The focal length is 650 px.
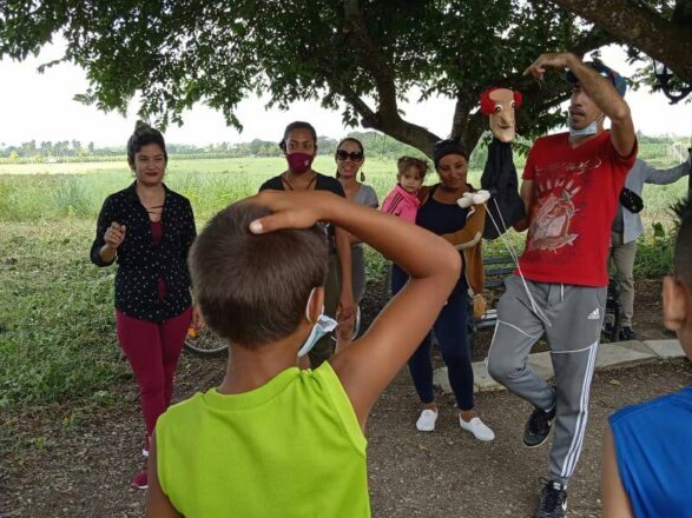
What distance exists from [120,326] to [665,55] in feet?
12.3

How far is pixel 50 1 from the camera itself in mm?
5001

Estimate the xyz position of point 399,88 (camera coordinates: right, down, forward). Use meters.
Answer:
(0.65, -2.08, 7.91)

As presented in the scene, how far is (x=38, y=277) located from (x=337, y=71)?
5941mm

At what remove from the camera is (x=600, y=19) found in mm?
3868

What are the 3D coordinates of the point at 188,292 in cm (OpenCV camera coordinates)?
(-95, 20, 392)

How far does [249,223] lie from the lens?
50.7 inches

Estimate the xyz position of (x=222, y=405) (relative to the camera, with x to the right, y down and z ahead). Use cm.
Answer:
(-25, 30, 133)

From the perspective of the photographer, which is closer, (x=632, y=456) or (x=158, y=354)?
(x=632, y=456)

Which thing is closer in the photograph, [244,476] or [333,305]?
[244,476]

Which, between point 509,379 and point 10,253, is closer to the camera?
point 509,379

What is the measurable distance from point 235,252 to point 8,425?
4.31m

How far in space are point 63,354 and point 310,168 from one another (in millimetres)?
3275

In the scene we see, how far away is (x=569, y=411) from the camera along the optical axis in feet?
10.7

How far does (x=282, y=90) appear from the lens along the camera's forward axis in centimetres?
648

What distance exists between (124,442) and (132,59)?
3337 mm

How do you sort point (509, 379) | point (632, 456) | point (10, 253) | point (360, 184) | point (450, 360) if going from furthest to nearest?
point (10, 253), point (360, 184), point (450, 360), point (509, 379), point (632, 456)

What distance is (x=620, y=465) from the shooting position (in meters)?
1.31

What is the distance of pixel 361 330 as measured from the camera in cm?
660

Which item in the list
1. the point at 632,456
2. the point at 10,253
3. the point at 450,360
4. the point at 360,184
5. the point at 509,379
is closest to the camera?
the point at 632,456

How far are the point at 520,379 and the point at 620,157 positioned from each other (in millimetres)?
1219

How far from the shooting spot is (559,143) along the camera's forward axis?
11.0 ft

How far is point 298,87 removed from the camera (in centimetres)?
661
